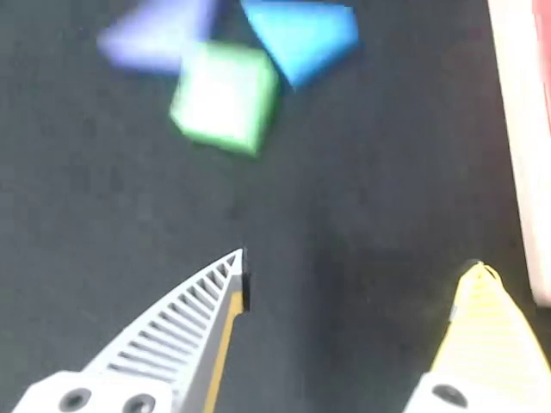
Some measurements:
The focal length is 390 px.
### Could you estimate how far the spot at pixel <442, 287> is from the camera?
0.140 m.

### Measure how far the spot at pixel <442, 287> and the spot at pixel <342, 385> are from each other.
0.050 m.

### What's the depth of the spot at pixel <164, 184> in this frame?
0.175 m.

### Camera distance of the spot at pixel <342, 385>?
0.141 m.

### How do the spot at pixel <266, 354> and the spot at pixel <14, 291> compare, which is closer to the camera?
The spot at pixel <266, 354>.

